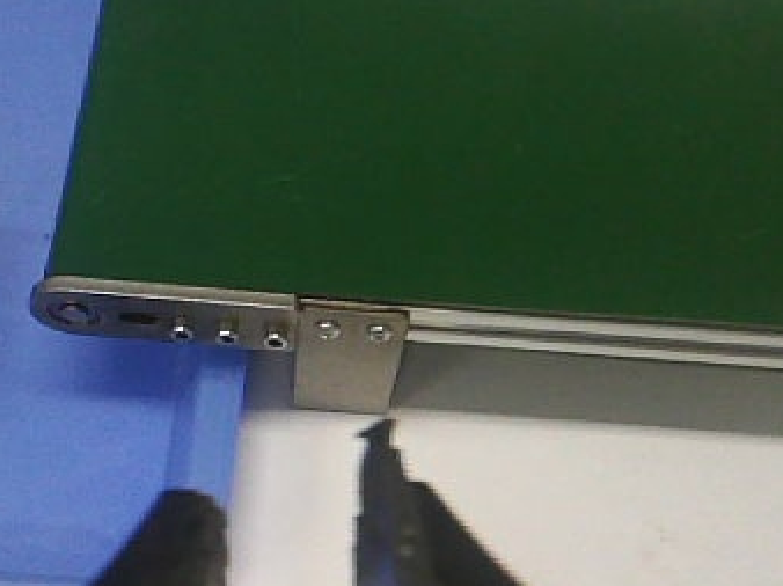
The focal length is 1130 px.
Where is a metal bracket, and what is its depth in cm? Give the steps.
Location: (348, 346)
Edge pixels: (296, 351), (400, 363)
Apparent size = √((400 − 296)² + (363 − 351)²) = 105 px
Actual size ≈ 3.3 cm
Depth = focal length × actual size ÷ apparent size = 1130 × 3.3 ÷ 105 = 35.5 cm
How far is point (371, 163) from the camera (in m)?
0.36
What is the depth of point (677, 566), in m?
0.37
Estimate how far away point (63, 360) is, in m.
0.40
